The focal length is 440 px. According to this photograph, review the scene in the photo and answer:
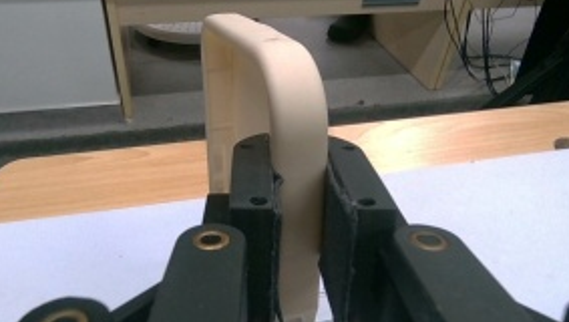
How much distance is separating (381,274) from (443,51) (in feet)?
5.649

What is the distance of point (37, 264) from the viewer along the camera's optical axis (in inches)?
10.55

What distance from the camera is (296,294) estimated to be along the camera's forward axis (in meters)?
0.105

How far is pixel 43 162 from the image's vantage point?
369mm

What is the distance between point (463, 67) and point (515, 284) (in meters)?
1.609

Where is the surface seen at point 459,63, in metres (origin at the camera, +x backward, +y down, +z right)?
(-1.716, -0.377, 0.669)

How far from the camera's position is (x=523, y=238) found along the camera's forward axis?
0.329m

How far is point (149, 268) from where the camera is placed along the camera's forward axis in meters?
0.275

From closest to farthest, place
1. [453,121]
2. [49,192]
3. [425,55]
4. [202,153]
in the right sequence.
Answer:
[49,192]
[202,153]
[453,121]
[425,55]

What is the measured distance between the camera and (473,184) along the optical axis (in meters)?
0.370

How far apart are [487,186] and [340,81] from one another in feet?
4.645

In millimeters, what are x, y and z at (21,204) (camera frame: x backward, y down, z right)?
(-331, 35, -210)

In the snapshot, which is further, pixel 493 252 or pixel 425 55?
pixel 425 55

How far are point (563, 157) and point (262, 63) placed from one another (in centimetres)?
40.2

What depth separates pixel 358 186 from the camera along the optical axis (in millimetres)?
87

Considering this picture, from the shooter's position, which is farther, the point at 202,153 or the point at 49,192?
the point at 202,153

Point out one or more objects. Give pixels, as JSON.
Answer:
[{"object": "phone case", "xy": [266, 95]}]

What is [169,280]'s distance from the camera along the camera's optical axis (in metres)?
0.062
